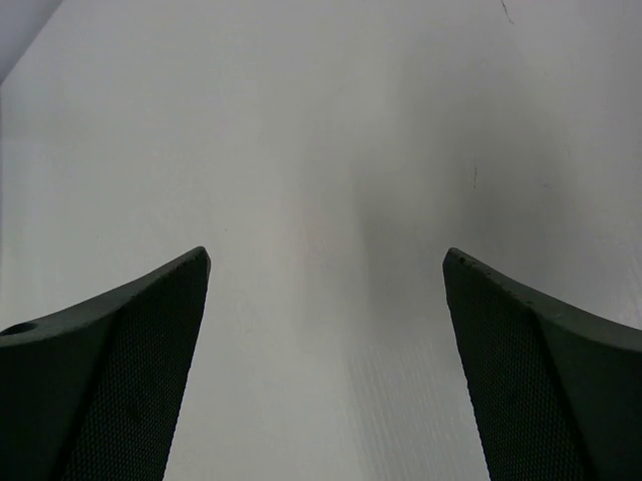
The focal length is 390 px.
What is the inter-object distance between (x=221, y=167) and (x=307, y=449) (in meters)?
0.215

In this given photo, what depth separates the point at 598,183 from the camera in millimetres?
173

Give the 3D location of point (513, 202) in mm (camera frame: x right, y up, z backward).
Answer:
(92, 20, -192)

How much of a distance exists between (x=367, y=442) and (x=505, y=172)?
16.6cm

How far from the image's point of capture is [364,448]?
0.225 m

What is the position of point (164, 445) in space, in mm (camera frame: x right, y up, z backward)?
(-44, -55, -105)

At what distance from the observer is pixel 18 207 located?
53.8 cm

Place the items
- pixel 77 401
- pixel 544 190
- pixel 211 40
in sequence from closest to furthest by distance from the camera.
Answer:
pixel 77 401
pixel 544 190
pixel 211 40

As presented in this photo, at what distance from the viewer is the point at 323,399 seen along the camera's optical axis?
0.243 m

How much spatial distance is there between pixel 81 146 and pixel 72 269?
14.2 centimetres

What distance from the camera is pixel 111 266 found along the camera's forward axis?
0.392m

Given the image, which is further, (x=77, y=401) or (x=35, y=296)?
(x=35, y=296)

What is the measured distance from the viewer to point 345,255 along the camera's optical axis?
9.57 inches

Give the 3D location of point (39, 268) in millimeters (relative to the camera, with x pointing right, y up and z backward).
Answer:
(-357, -31, -484)

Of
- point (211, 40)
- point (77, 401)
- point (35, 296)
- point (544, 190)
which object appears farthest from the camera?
point (35, 296)

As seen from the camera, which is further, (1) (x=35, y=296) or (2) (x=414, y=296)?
(1) (x=35, y=296)

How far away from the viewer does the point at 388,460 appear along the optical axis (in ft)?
0.708

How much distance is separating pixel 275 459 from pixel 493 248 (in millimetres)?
195

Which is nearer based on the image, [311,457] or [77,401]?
[77,401]

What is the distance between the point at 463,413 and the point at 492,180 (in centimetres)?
11.9

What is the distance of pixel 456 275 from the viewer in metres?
0.130

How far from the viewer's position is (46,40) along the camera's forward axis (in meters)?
0.530

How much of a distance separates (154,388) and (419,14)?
0.781ft
